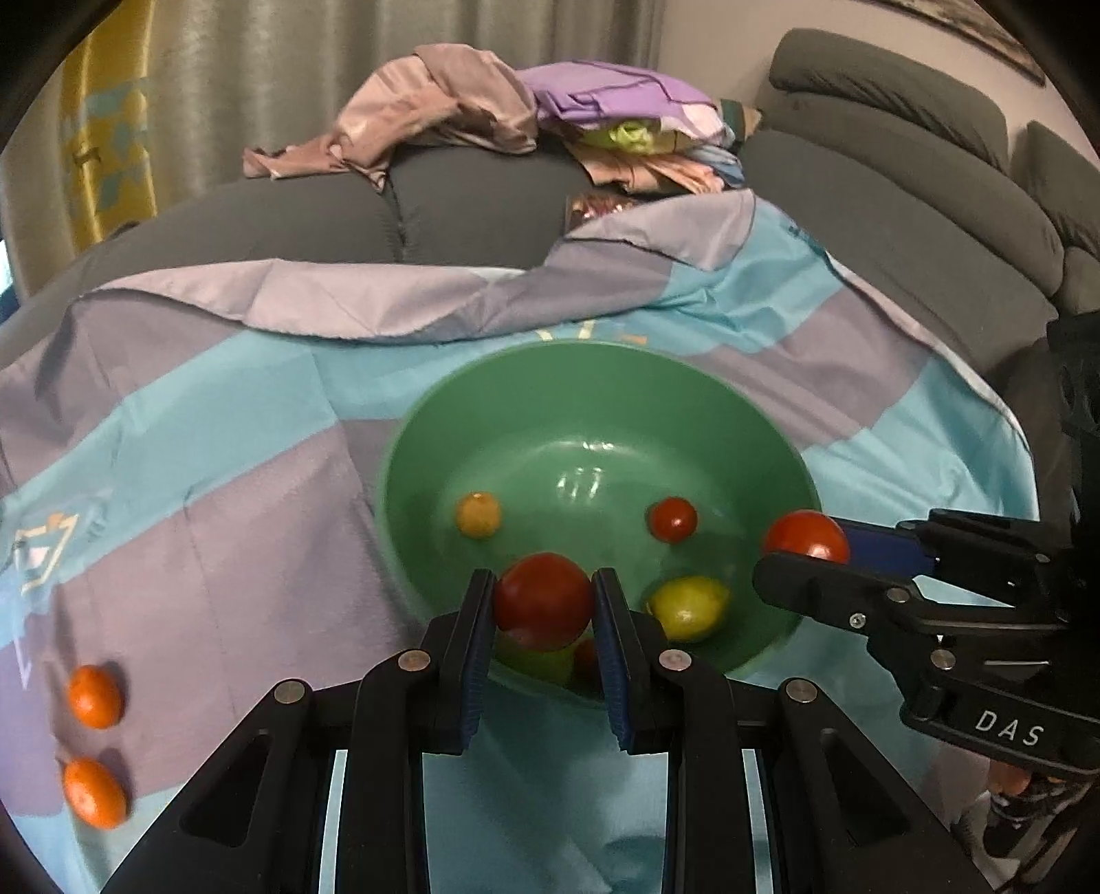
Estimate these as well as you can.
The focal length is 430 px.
[request] From this photo, how wide is the dark red tomato at (544,603)? Use mm.
[reply] 27
[request] farther from camera: the cloth at (196,436) or the dark red tomato at (544,603)?
[reply] cloth
